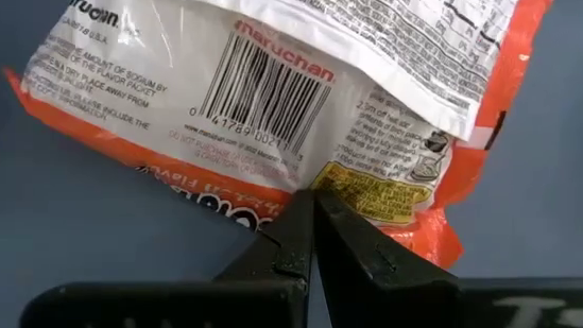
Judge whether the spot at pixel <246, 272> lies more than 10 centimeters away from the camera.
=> No
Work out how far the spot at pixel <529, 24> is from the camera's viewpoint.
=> ~9.8 centimeters
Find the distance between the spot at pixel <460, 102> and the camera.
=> ~9.2 centimeters
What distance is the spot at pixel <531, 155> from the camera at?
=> ~9.7 centimeters
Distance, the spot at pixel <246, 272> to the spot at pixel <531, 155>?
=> ~8.6 centimeters
